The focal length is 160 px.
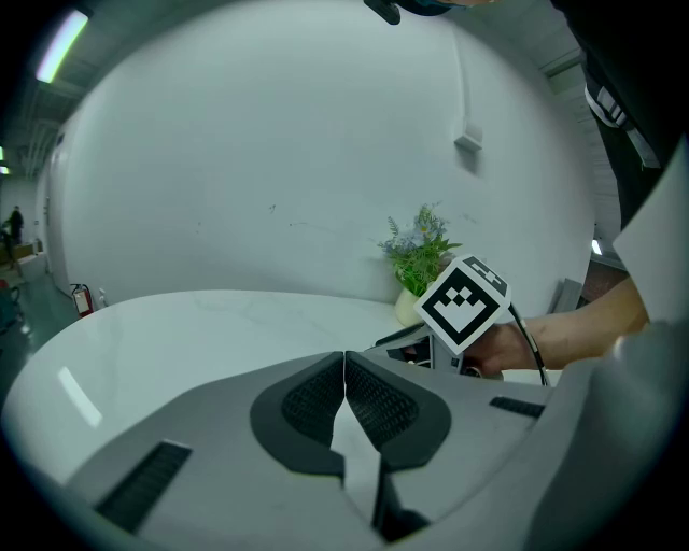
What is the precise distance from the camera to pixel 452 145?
0.382 m

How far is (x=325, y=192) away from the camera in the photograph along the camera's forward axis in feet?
1.323

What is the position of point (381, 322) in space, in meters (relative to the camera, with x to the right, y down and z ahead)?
(0.091, 0.123, 0.374)

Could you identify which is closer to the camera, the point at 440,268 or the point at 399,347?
the point at 399,347

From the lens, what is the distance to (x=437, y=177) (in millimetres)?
406

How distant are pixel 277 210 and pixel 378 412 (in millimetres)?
457

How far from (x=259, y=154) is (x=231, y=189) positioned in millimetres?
126

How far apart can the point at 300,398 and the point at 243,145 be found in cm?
56.7

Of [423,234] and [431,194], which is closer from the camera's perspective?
[423,234]

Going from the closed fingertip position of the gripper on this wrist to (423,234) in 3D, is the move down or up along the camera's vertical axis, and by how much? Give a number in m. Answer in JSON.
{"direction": "up", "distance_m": 0.126}

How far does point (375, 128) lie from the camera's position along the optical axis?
0.364 metres

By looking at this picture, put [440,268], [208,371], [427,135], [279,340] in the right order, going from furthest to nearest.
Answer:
[427,135], [440,268], [279,340], [208,371]

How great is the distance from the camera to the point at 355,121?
35.6 cm

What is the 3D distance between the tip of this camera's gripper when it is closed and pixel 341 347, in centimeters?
17.6

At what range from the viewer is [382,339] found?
0.254 m

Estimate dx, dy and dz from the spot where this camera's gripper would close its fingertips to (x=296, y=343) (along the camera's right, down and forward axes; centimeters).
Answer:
(-8.5, 6.8, 14.3)

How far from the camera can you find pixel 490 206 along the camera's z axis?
43.5 cm

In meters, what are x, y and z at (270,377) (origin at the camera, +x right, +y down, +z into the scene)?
(-0.034, 0.050, 0.064)

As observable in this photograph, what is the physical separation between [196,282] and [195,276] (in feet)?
0.074

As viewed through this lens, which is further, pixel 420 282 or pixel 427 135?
pixel 427 135

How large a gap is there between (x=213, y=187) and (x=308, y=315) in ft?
1.500

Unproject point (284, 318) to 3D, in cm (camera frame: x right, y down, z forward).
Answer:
(-12.0, 9.7, 31.7)

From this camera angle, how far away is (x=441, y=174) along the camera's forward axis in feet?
1.328

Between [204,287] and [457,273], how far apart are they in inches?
25.40

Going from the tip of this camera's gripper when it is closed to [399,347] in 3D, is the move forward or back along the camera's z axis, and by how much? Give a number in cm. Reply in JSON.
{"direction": "forward", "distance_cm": 7.5}

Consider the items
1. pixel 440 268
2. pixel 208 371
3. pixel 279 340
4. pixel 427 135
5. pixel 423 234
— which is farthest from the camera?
pixel 427 135

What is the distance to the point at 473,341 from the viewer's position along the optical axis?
11.0 centimetres
